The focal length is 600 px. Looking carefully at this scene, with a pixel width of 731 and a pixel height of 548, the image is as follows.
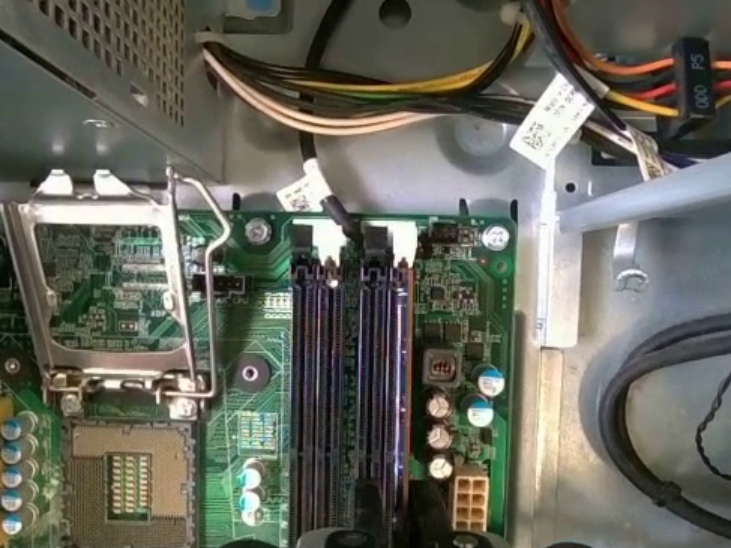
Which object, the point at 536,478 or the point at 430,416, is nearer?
the point at 430,416

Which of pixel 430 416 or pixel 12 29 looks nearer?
pixel 12 29

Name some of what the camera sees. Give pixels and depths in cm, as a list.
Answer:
- bare processor socket (129, 484): 17.9 cm
- ram (404, 397): 16.1 cm

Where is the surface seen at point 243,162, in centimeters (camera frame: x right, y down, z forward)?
(-3.9, -3.5, 19.1)

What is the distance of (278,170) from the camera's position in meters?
0.191

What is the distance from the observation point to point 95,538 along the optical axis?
0.177 meters

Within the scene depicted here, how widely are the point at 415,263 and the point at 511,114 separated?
0.052m

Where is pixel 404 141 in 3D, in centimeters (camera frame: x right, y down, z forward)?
(1.2, -4.2, 19.1)

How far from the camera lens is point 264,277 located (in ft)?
0.593

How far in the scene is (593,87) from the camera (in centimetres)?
15.0

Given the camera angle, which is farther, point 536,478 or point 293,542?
point 536,478

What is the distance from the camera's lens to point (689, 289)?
0.639 feet

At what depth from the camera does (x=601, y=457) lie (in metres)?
0.195

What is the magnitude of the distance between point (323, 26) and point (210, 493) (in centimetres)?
15.0

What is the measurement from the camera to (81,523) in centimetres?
17.7

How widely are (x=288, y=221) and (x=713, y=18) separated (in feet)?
0.401

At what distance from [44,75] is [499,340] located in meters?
0.138

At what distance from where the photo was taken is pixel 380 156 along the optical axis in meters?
0.191
